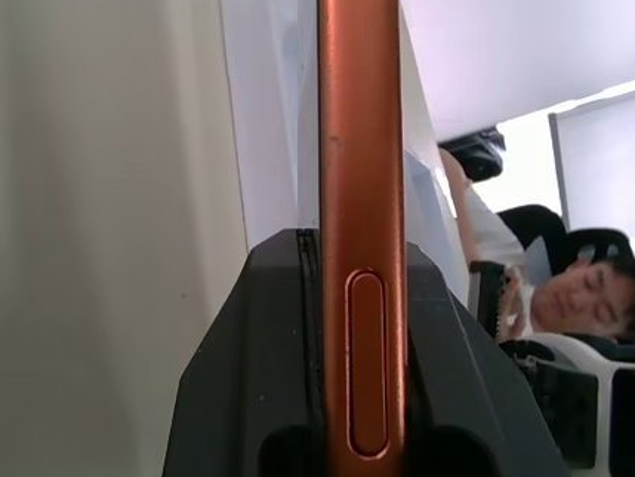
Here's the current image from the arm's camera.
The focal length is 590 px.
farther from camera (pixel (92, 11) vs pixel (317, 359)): Pixel (92, 11)
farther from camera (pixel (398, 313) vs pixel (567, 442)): Pixel (567, 442)
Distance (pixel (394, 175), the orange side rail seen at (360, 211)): 0.2 inches
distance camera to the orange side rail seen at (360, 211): 2.5 inches
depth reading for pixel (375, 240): 2.4 inches
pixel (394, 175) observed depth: 2.5 inches
